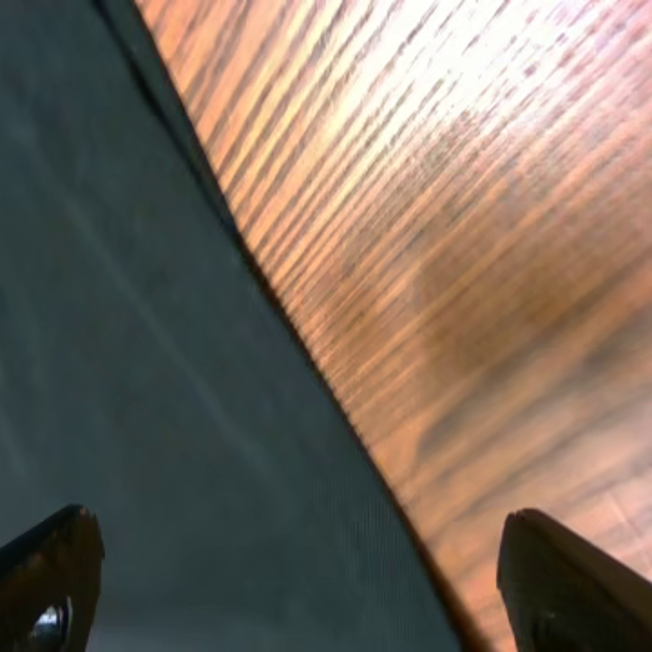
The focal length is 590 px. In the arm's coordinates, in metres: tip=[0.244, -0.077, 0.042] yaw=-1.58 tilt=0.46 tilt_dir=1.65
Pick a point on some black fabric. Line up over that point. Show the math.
Black fabric: at (11, 352)
Where the gripper would land: (401, 381)
Gap right in the picture ≈ -0.144 m
Gap up in the picture ≈ -0.030 m (as if seen from straight overhead; perspective puts the point's pixel above the landing spot)
Picture right, in the arm's axes = (cos(yaw), sin(yaw)) = (cos(-1.58), sin(-1.58)) = (-0.009, -1.000)
Picture up, in the arm's axes = (-sin(yaw), cos(yaw)) = (1.000, -0.009)
Move = gap right · picture right + gap up · picture up = -0.144 · (-0.009, -1.000) + (-0.030) · (1.000, -0.009) = (-0.029, 0.144) m
Target = tip + move = (0.244, -0.077) + (-0.029, 0.144) = (0.215, 0.067) m
Distance to move = √((-0.029)² + 0.144²) = 0.147 m
Already lined up (within 0.02 m)? 0.147 ≥ 0.02, so no
